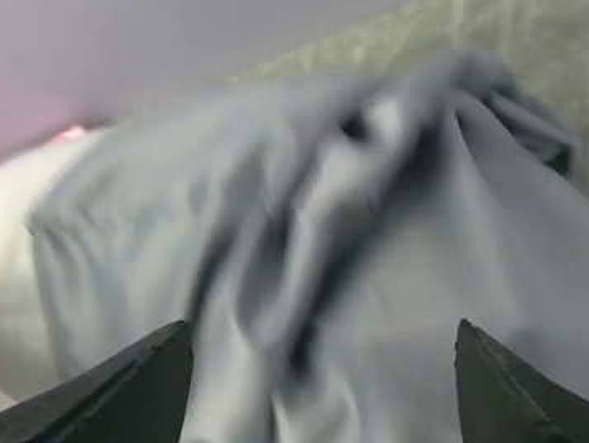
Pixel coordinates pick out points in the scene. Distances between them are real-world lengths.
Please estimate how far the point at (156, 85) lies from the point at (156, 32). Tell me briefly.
Straight line: 9.2 cm.
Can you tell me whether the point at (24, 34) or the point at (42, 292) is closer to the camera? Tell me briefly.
Looks like the point at (42, 292).
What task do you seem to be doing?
You seem to be handling or arranging a piece of cloth.
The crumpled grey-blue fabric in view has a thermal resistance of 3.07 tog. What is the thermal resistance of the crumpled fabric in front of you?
Its thermal resistance is 3.07 tog.
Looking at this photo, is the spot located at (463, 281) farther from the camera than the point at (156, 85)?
no
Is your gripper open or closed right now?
Your gripper is open.
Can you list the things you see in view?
Crumpled grey-blue cloth, a white object, a greenish-grey surface, dark gripper fingers
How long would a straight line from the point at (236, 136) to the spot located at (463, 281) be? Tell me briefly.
Estimated: 9.3 cm.
